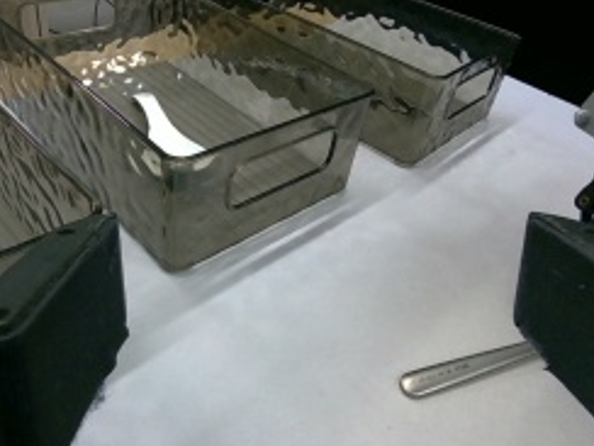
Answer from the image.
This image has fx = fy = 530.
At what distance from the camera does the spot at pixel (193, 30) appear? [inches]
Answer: 17.2in
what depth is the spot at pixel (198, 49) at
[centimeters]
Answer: 44.4cm
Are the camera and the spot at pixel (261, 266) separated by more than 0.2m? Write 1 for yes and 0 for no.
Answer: 1
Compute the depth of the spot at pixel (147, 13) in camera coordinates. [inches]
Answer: 18.2in
